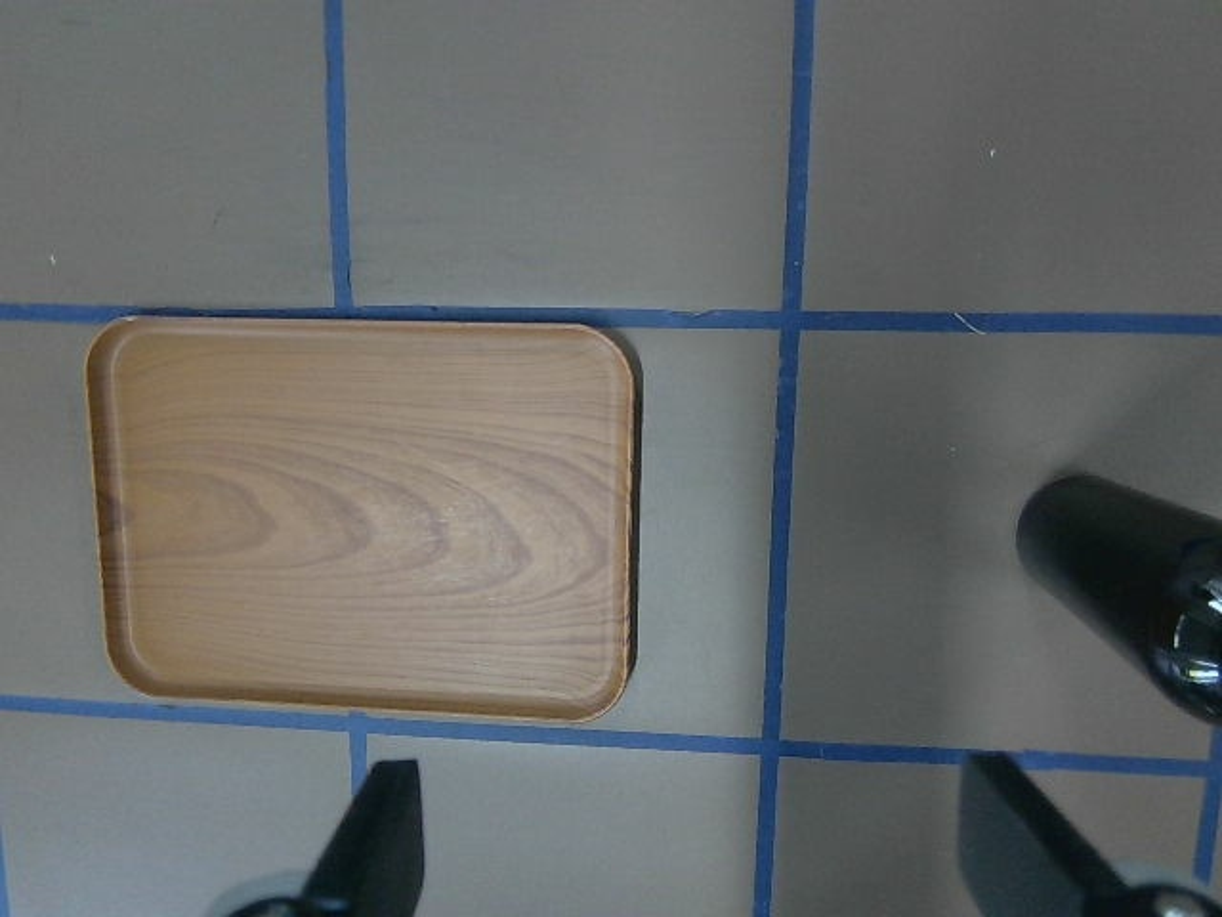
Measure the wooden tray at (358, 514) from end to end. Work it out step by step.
Actual size: about 31.1 cm
Endpoints: (98, 512), (631, 523)
Apparent size = sqrt((631 - 98)^2 + (523 - 512)^2) = 533 px
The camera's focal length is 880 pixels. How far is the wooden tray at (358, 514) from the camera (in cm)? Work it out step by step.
Depth = focal length * actual size / apparent size = 880 * 31.1 / 533 = 51.3 cm
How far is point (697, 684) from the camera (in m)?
0.50
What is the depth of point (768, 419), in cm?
47.1
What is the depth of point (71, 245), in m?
0.49
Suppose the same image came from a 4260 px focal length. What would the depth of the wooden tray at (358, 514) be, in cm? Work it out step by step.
Depth = focal length * actual size / apparent size = 4260 * 31.1 / 533 = 248.6 cm
